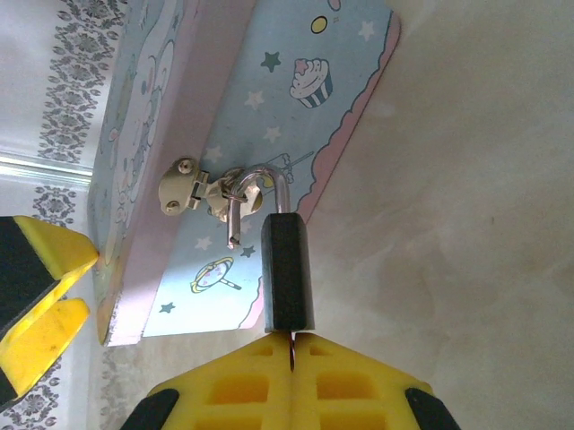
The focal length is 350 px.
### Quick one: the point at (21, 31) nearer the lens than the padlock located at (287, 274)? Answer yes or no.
No

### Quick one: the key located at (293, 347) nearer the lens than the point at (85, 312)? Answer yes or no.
Yes

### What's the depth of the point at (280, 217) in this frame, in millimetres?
Around 97 millimetres

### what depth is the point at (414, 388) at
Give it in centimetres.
Around 6.4 centimetres

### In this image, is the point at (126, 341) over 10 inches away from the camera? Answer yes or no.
No

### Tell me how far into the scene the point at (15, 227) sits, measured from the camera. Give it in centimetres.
Around 14.8 centimetres

